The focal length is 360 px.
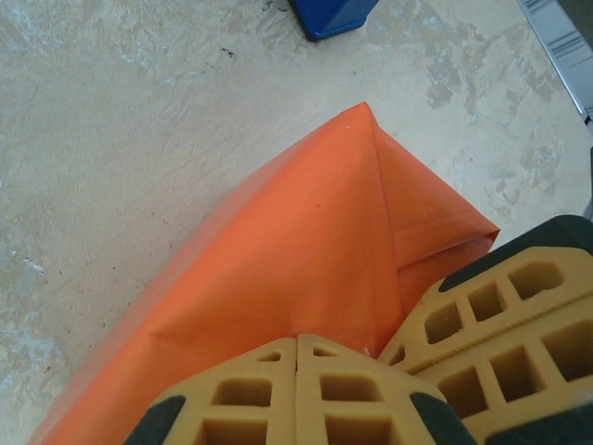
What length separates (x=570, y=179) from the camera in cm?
43.5

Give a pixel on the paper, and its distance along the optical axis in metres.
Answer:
(306, 241), 0.098 metres

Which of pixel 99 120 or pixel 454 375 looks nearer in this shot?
pixel 454 375

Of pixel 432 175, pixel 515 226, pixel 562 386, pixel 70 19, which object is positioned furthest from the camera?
pixel 515 226

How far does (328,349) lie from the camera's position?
82 mm

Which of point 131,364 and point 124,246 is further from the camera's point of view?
point 124,246

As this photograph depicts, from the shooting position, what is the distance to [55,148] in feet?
0.666

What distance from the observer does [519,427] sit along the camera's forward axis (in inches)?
2.46

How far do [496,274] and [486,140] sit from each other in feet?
1.094

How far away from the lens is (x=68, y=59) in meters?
0.211

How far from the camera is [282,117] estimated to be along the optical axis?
269 mm

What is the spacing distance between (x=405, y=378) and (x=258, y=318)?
0.127 ft

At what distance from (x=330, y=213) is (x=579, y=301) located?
0.191 feet

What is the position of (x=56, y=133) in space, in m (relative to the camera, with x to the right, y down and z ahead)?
(-0.135, -0.049, 0.204)

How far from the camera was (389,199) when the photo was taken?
109 mm

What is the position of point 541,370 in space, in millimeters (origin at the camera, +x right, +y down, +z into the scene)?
(46, 28, 66)

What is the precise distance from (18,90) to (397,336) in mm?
231

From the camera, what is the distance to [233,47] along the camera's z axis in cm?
25.8
